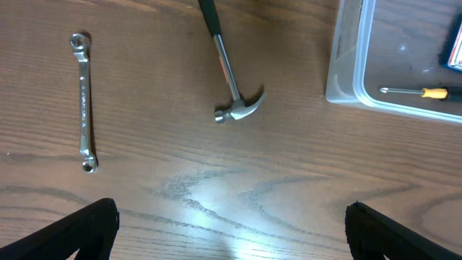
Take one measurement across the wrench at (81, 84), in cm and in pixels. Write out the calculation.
Physical size ≈ 16.9 cm
Edges: (79, 33), (87, 173)
Size in pixels = √((87 − 79)² + (173 − 33)²) = 140 px
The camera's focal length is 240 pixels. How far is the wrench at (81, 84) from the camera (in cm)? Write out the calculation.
Distance from the camera = focal length × physical size ÷ size in pixels = 240 × 16.9 ÷ 140 = 29.0 cm
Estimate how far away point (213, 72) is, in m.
0.286
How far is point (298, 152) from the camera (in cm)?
28.9
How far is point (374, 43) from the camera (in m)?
0.285
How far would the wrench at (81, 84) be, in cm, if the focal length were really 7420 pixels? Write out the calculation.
Distance from the camera = focal length × physical size ÷ size in pixels = 7420 × 16.9 ÷ 140 = 895.7 cm
